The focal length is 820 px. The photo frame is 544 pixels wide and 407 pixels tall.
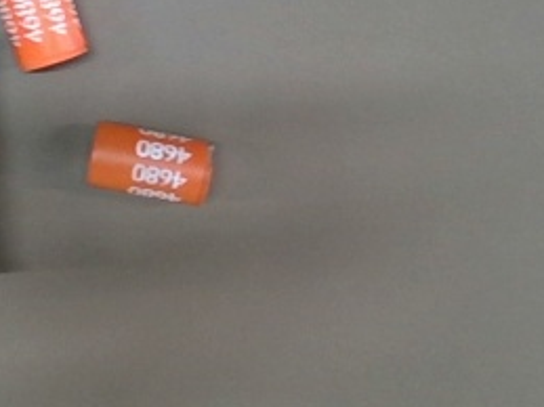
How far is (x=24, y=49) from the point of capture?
0.501m

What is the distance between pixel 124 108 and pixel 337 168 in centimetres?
15.7

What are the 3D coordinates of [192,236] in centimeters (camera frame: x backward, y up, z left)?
(-58.8, -2.3, 5.9)

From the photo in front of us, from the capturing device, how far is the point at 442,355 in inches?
25.58

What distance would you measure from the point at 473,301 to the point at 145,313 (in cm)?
24.8

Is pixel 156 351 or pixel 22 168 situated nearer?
pixel 22 168

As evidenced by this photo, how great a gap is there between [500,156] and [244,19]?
0.211 meters

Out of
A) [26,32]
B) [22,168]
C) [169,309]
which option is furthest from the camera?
[169,309]

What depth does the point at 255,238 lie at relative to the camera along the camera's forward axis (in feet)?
1.957

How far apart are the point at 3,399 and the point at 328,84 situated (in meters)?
0.338

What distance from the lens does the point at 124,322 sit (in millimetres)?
600

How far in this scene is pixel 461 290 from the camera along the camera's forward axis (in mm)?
635

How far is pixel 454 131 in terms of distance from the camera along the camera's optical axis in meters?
0.595

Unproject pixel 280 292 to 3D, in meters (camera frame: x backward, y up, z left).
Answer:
(-0.613, -0.066, -0.005)

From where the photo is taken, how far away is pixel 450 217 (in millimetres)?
615

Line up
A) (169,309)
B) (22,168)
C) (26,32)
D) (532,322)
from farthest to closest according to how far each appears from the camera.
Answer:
(532,322) → (169,309) → (22,168) → (26,32)

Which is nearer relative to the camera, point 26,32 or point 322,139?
point 26,32

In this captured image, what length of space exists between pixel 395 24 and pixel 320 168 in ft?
0.367

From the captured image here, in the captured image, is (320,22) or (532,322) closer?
(320,22)

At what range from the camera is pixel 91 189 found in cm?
56.7

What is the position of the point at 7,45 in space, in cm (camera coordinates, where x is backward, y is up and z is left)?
(-52.8, 10.7, 17.8)

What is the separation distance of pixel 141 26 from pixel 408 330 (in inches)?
11.98

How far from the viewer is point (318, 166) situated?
1.928ft
